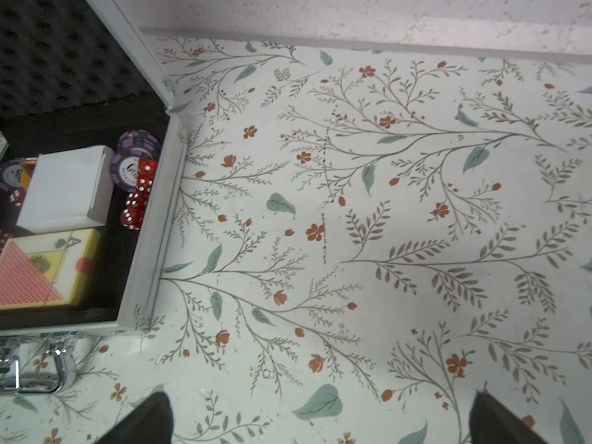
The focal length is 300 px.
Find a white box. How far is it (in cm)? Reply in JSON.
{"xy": [68, 197], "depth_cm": 29.2}
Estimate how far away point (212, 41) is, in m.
0.419
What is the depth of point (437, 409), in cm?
19.9
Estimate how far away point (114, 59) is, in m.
0.297
